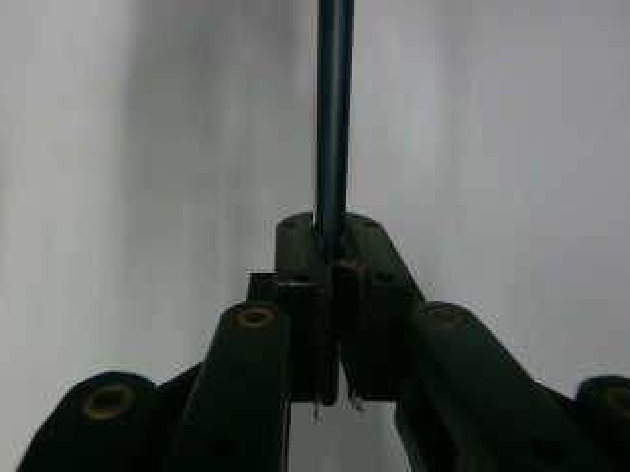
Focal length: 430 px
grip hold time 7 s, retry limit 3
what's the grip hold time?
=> 7 s
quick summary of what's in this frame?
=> A black two-jaw gripper is holding a thin dark rod in front of a plain pale grey background.
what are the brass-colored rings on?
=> the dark linkage arms
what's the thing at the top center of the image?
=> It's a thin, dark, straight rod.
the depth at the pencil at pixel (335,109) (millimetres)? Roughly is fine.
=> 82 mm
